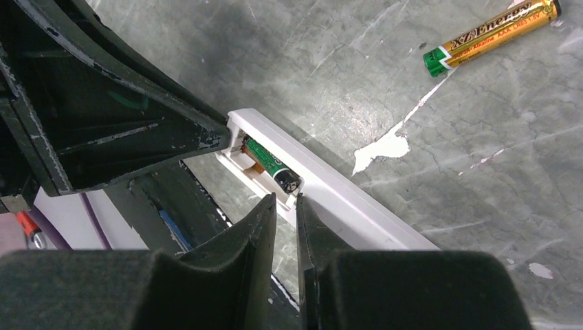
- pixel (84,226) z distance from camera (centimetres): 37.2
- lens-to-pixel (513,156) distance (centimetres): 11.9
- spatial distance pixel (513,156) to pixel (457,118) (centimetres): 2.6
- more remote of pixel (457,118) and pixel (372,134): pixel (372,134)
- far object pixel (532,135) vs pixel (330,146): pixel (330,146)
